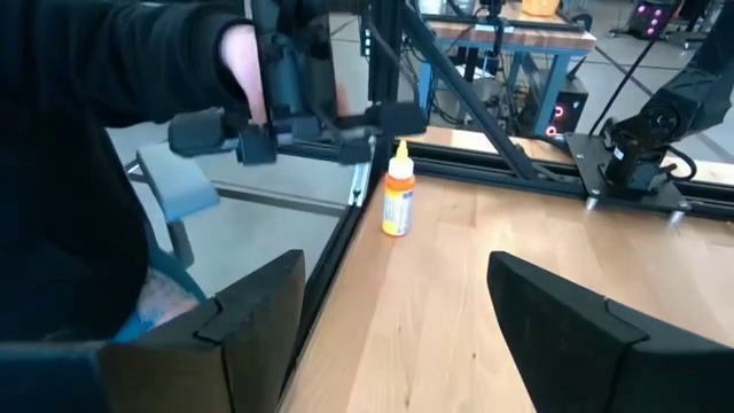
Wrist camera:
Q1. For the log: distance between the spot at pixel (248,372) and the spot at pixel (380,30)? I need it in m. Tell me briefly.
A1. 0.483 meters

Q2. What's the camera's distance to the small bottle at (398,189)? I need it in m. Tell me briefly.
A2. The camera is 0.422 meters from the small bottle at (398,189).

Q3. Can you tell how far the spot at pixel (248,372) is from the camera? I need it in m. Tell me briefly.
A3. Around 0.068 meters.

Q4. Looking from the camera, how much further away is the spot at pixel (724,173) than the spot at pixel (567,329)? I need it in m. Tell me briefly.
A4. Approximately 0.530 meters.

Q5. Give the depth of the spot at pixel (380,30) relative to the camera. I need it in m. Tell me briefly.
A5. Approximately 0.477 meters.

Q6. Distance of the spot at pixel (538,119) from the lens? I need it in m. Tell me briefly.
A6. About 1.834 meters from the camera.

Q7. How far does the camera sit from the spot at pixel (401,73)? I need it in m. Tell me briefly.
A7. Maybe 0.524 meters.

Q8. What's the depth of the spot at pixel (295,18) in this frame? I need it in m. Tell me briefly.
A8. I'd estimate 0.232 meters.

